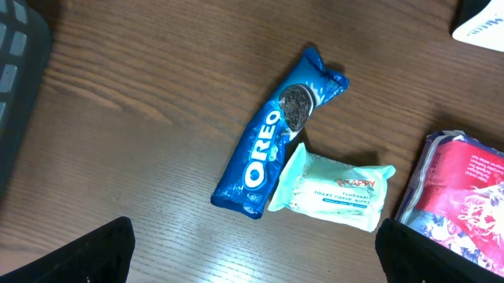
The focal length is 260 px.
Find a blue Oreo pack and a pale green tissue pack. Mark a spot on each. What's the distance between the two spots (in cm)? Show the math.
Blue Oreo pack: pixel (313, 83), depth ~ 26.2 cm
Pale green tissue pack: pixel (333, 191), depth ~ 26.2 cm
Gap in the image plane ~ 11.2 cm
Depth gap = 26.2 - 26.2 = 0.0 cm
Straight-line distance = sqrt(gap in the image plane**2 + depth gap**2) = sqrt(11.2**2 + 0.0**2) = 11.2 cm
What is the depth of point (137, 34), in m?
0.285
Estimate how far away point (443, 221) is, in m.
0.241
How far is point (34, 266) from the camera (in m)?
0.061
